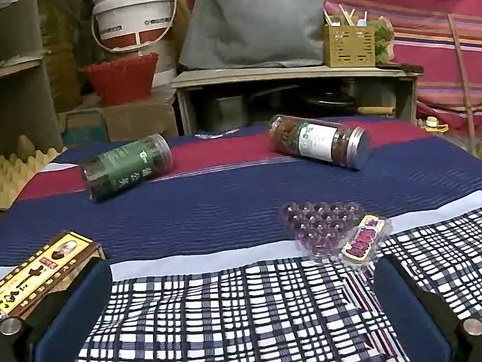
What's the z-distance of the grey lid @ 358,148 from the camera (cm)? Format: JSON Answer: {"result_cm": 40}
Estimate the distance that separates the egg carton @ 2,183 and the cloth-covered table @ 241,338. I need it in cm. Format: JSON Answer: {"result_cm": 72}
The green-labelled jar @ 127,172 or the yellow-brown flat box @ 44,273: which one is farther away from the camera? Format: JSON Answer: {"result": "green-labelled jar"}
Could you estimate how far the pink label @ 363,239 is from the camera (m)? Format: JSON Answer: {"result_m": 0.28}
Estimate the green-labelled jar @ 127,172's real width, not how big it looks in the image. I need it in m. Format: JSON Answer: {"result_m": 0.06}
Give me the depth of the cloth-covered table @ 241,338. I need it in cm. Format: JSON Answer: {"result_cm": 21}
